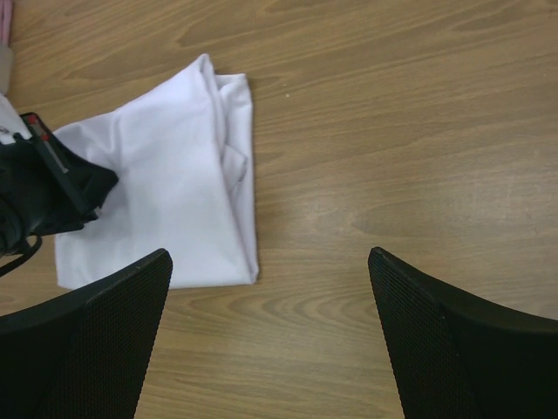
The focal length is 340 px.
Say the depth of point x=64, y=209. about 11.1 inches
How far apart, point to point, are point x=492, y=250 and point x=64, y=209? about 13.0 inches
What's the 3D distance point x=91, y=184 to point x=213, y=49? about 7.2 inches
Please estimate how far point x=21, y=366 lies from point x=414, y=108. about 10.8 inches
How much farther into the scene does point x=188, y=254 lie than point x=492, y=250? about 3.3 inches
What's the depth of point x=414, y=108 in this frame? about 10.4 inches
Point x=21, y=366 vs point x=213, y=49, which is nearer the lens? point x=21, y=366
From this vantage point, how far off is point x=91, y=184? about 12.9 inches
